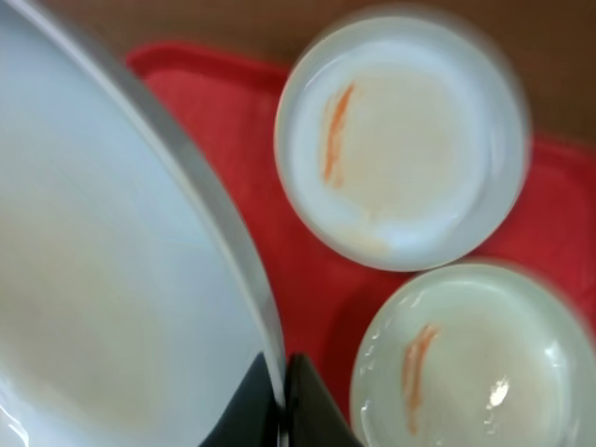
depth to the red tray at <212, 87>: 0.306 m
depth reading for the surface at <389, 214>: 0.303 m
